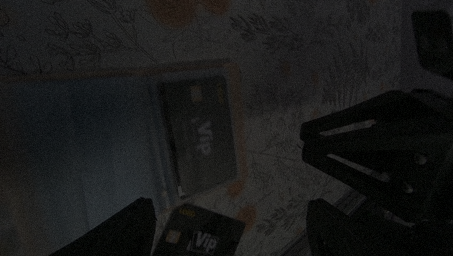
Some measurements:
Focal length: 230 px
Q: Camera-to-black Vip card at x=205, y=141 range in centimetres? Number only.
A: 17.9
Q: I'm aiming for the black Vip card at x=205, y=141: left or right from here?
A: left
